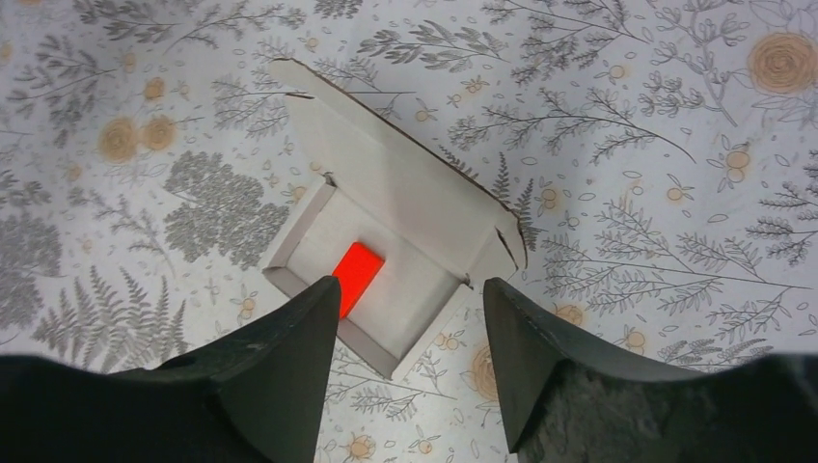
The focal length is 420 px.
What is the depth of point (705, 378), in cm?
4.1
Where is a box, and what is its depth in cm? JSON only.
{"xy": [393, 202], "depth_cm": 25.7}
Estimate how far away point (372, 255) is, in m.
0.295
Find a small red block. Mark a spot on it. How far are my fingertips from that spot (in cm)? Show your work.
Where the fingertips would meet: at (410, 287), depth: about 14.9 cm
Small red block: at (362, 262), depth: about 29.3 cm
Forward = object depth - fingertip depth = 29.3 - 14.9 = 14.4 cm
Right of the fingertips: about -3.5 cm
Down from the fingertips: about 0.0 cm
Straight-line distance = sqrt(forward^2 + right^2 + down^2) = sqrt(14.4^2 + (-3.5)^2 + 0.0^2) = 14.8 cm
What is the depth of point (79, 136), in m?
0.365
